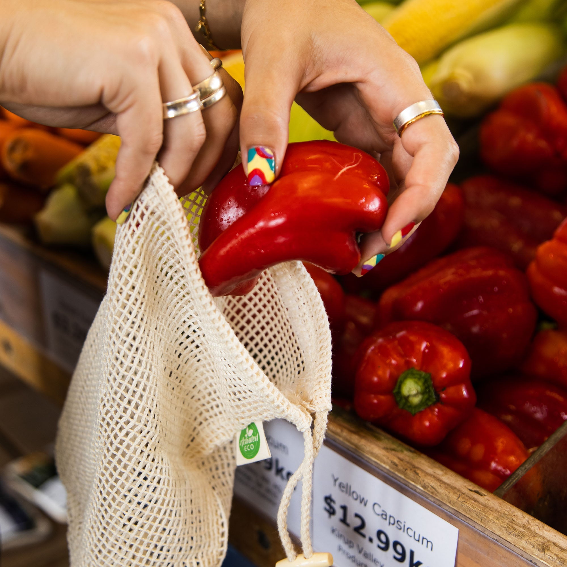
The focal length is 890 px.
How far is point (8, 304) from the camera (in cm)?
75.0
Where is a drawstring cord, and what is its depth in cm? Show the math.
Position in the image: (306, 488)
Edge pixels: (289, 560), (317, 411)
Apparent size = sqrt((317 - 289)^2 + (560 - 411)^2) = 152 px
Real size ≈ 6.5 cm
Depth = focal length * real size / apparent size = 890 * 6.5 / 152 = 38.1 cm
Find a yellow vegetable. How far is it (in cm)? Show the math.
Position in the image: (492, 65)
Edge pixels: (433, 95), (559, 31)
Apparent size = sqrt((559 - 433)^2 + (95 - 31)^2) = 141 px
Real size ≈ 10.4 cm
Depth = focal length * real size / apparent size = 890 * 10.4 / 141 = 65.6 cm
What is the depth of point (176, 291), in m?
0.38
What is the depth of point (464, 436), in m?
0.47
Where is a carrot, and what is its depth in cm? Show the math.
Position in the image: (78, 135)
Edge pixels: (56, 131), (98, 138)
Apparent size = sqrt((98 - 56)^2 + (138 - 131)^2) = 43 px
Real size ≈ 3.7 cm
Depth = focal length * real size / apparent size = 890 * 3.7 / 43 = 76.6 cm
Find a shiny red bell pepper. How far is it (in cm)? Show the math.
Position in the image: (292, 215)
Edge pixels: (199, 259), (386, 174)
Apparent size = sqrt((386 - 199)^2 + (259 - 174)^2) = 205 px
Real size ≈ 8.3 cm
Depth = focal length * real size / apparent size = 890 * 8.3 / 205 = 36.0 cm
